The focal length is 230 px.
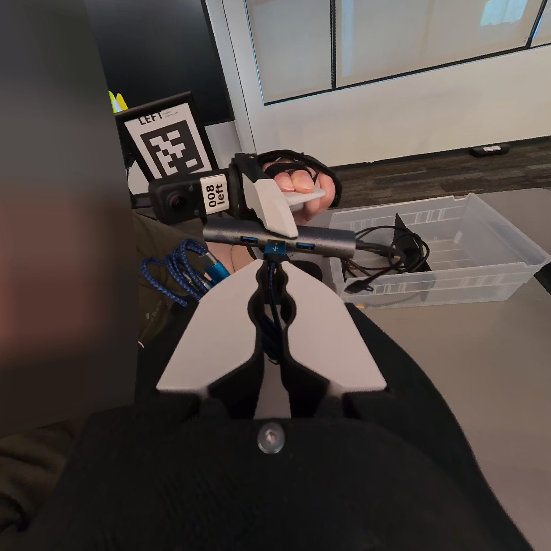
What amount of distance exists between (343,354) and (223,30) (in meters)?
2.96

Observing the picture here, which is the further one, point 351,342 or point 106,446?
point 351,342

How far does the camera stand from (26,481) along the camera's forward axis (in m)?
0.20

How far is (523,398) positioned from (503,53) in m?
3.06

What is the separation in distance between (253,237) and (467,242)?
0.53 metres

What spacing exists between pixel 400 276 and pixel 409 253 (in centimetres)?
12.6

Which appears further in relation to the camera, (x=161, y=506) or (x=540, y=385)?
(x=540, y=385)

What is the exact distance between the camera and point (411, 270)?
1.324ft

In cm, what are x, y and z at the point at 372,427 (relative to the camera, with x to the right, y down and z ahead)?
(2.2, 3.4, 5.2)

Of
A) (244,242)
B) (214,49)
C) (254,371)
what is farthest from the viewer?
(214,49)

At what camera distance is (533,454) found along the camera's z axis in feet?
0.87

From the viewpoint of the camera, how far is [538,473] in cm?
25.4

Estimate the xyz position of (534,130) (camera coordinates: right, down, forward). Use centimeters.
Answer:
(248.7, -139.5, 223.5)

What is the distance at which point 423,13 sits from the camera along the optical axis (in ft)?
6.18

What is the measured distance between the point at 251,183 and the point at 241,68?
9.219 feet

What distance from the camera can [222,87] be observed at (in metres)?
1.13

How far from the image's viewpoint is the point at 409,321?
16.15 inches

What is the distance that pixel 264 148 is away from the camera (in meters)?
2.66

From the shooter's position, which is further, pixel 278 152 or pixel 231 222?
pixel 278 152

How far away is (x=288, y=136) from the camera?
256.5cm

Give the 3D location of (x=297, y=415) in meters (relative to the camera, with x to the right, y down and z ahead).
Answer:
(0.031, 0.202, 0.335)

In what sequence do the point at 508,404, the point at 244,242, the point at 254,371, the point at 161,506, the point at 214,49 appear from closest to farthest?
1. the point at 161,506
2. the point at 254,371
3. the point at 244,242
4. the point at 508,404
5. the point at 214,49

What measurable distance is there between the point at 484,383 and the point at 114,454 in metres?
0.44
